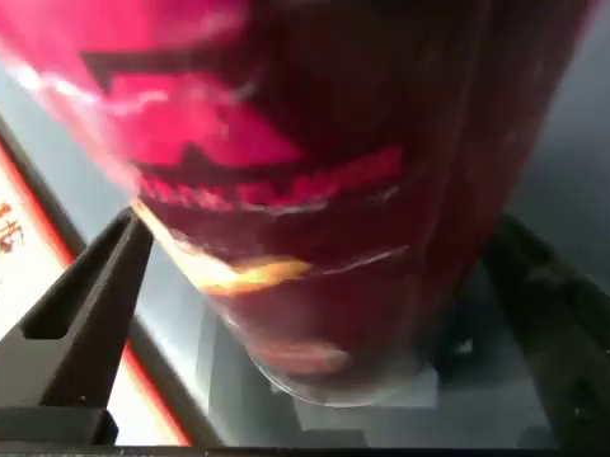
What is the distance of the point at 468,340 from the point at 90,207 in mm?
175

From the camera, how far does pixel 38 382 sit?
0.214 ft

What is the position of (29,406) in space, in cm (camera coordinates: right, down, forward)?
(-4.2, 2.7, 6.1)

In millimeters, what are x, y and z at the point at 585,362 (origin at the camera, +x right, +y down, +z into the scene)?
(51, 25, 78)

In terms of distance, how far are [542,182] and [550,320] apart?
100 mm

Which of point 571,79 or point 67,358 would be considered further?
point 571,79

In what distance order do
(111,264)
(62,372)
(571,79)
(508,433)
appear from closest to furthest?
(62,372)
(111,264)
(508,433)
(571,79)

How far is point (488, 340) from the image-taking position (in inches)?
5.52

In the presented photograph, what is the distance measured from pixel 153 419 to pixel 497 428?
11.3 centimetres

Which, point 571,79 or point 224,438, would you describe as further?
point 571,79

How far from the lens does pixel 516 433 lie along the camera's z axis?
0.13 m

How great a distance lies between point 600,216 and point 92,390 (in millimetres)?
175

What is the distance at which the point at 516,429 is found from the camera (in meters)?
0.13

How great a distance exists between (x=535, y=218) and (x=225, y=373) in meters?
0.13

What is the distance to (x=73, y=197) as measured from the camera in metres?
0.20

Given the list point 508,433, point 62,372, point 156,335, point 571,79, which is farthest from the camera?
point 571,79

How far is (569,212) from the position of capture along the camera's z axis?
0.528 ft

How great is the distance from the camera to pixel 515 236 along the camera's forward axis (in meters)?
0.10

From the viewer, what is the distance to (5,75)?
0.27 metres

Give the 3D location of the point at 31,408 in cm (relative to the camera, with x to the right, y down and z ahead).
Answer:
(-4.1, 2.7, 6.1)

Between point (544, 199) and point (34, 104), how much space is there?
0.28 metres

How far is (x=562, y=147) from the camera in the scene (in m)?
0.18

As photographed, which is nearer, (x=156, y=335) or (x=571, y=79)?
(x=156, y=335)
